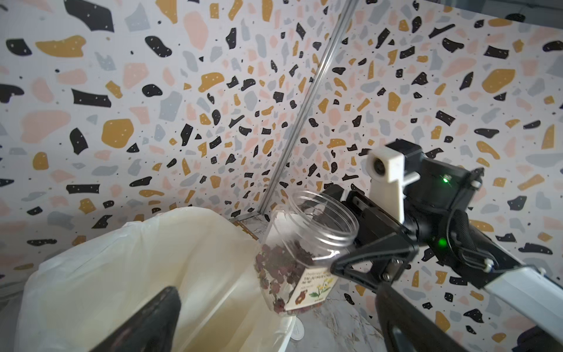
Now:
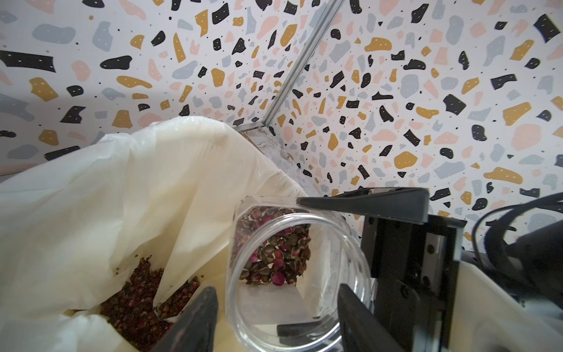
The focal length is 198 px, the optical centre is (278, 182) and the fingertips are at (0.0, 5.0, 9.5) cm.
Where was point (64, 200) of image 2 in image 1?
[92, 265]
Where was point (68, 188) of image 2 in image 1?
[96, 257]
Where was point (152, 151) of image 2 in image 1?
[155, 232]
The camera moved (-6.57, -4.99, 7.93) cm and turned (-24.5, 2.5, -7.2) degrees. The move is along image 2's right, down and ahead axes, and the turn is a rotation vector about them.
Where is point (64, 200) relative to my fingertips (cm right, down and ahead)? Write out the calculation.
Match in image 1: (92, 265)
Lens distortion: small, but non-square pixels can throw off triangulation
Depth ≈ 14.1 cm
Right of the camera ≈ -15.2 cm
Down from the camera ≈ 1.1 cm
From the fingertips = (right, down, depth) - fingertips = (-15.2, 1.1, 14.1) - (0.0, 5.0, 9.5) = (-15.2, -3.9, 4.6) cm
Between the fingers? no
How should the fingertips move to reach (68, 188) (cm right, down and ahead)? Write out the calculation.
Match in image 1: (96, 257)
Lens distortion: small, but non-square pixels can throw off triangulation
Depth ≈ 14.4 cm
Right of the camera = (x - centre x) × depth / focal length = (68 - 278) × 14.4 / 198 = -15.3 cm
Down from the camera = (y - centre y) × depth / focal length = (188 - 182) × 14.4 / 198 = 0.4 cm
From the fingertips = (right, down, depth) - fingertips = (-15.3, 0.4, 14.4) - (0.0, 5.0, 9.5) = (-15.3, -4.6, 4.9) cm
Between the fingers? no
